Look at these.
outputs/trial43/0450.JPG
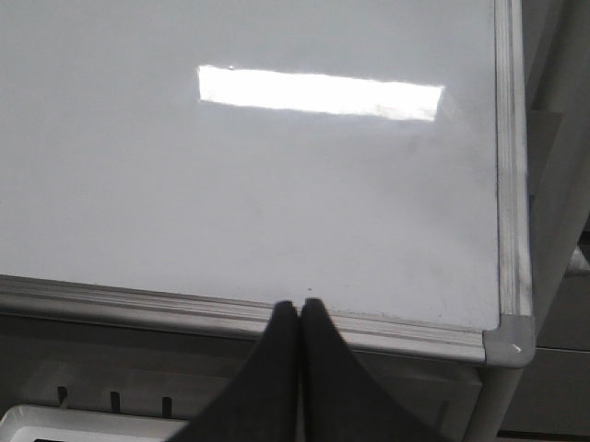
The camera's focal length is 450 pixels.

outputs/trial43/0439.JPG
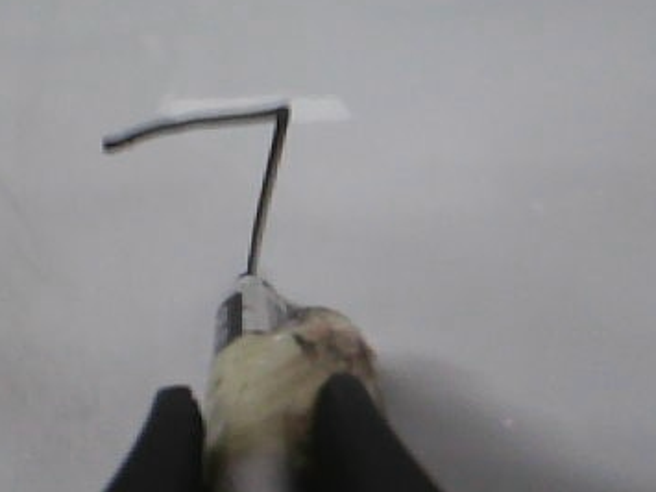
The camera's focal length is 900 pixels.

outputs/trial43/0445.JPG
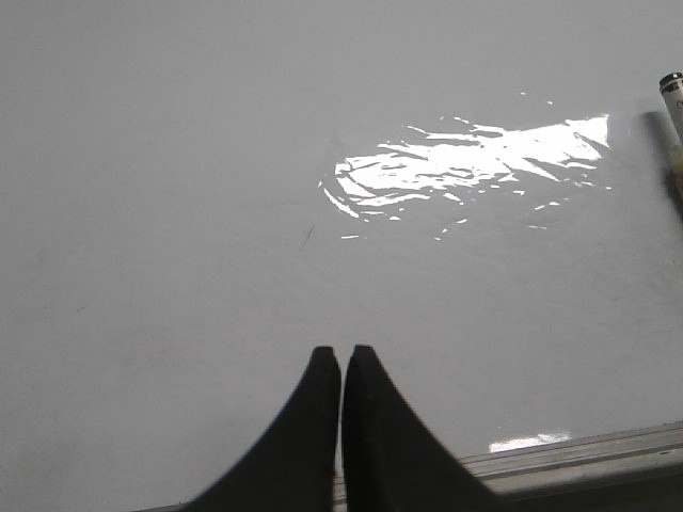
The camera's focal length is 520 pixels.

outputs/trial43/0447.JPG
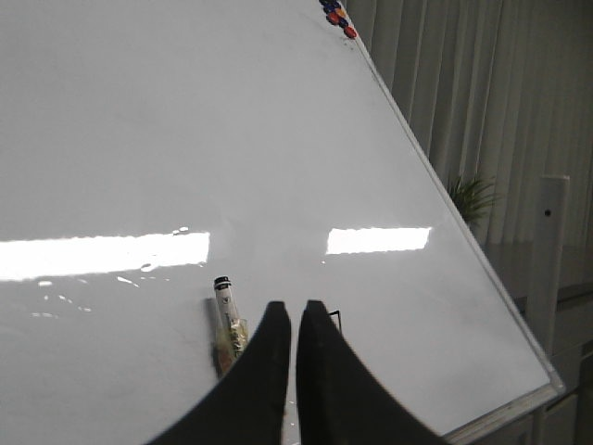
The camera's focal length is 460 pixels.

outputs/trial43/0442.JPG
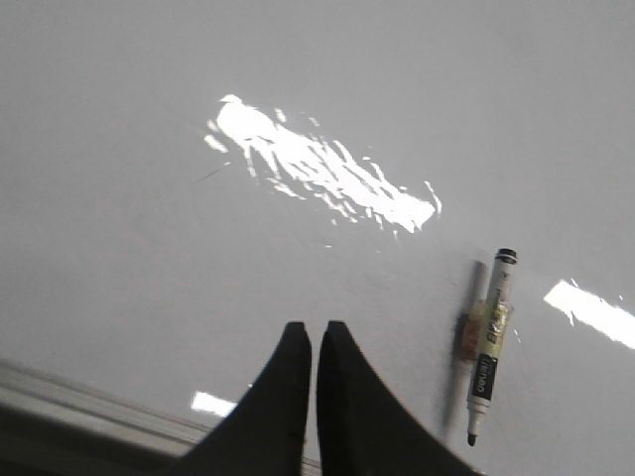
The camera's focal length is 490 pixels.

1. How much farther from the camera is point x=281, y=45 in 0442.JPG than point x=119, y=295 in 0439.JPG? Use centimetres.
10.0
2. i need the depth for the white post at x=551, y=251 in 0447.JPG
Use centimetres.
65.7
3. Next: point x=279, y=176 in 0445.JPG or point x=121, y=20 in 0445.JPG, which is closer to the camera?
point x=279, y=176 in 0445.JPG
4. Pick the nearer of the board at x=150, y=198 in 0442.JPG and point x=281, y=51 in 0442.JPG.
board at x=150, y=198 in 0442.JPG
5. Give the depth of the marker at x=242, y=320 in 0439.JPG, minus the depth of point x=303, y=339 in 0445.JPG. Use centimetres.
-13.1
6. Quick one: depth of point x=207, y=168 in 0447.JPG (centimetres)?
48.2
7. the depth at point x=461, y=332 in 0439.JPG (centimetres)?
18.0
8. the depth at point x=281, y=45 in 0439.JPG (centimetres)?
18.5
